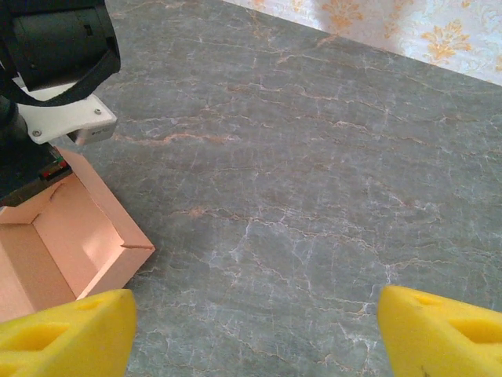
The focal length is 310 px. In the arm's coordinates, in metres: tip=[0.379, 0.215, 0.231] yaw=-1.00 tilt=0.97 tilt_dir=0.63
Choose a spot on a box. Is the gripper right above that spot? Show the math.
Box: at (72, 247)
Where the gripper would land: (273, 339)
Offset right in the picture ≈ -0.211 m
Offset up in the picture ≈ 0.088 m
Picture right, in the arm's axes = (cos(yaw), sin(yaw)) = (cos(-1.00), sin(-1.00)) = (0.540, -0.841)
Picture up, in the arm's axes = (-sin(yaw), cos(yaw)) = (0.841, 0.540)
Move = offset right × picture right + offset up × picture up = -0.211 × (0.540, -0.841) + 0.088 × (0.841, 0.540) = (-0.040, 0.225) m
Target = tip + move = (0.379, 0.215) + (-0.040, 0.225) = (0.339, 0.440) m
Distance to move = √((-0.040)² + 0.225²) = 0.229 m
Lined up (within 0.02 m)? 0.229 ≥ 0.02, so no
